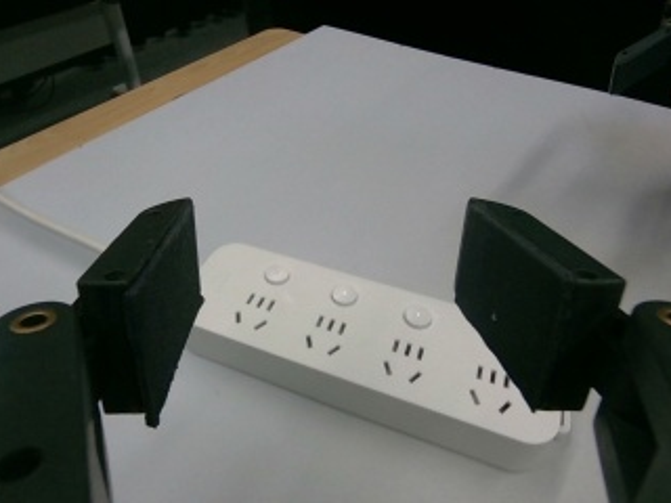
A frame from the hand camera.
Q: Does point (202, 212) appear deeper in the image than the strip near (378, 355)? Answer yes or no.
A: yes
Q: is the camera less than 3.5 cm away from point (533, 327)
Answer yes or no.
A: no
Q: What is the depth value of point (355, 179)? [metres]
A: Close to 0.395 m.
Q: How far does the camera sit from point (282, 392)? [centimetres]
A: 25.2 cm from the camera.
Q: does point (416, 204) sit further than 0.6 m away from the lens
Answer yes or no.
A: no
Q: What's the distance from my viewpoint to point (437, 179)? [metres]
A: About 0.398 m from the camera.
